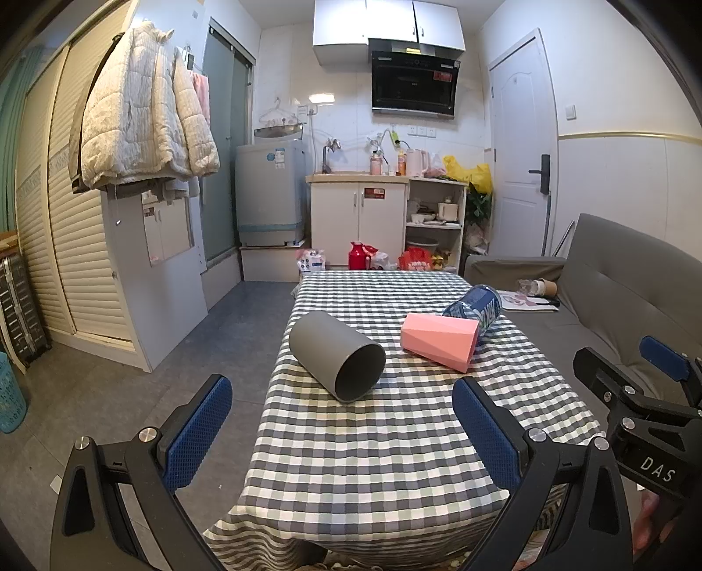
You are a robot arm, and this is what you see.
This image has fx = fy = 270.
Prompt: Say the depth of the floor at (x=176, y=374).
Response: Close to 102.8 centimetres.

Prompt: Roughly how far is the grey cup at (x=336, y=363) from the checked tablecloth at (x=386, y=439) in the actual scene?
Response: They're about 9.0 centimetres apart.

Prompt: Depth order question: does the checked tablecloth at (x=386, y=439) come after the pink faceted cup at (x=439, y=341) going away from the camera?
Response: nope

